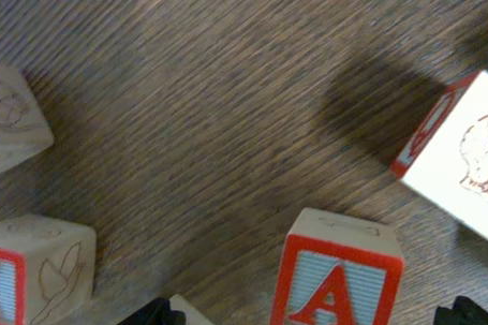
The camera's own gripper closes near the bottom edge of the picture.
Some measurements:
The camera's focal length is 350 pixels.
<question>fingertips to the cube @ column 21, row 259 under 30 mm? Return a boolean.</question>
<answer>False</answer>
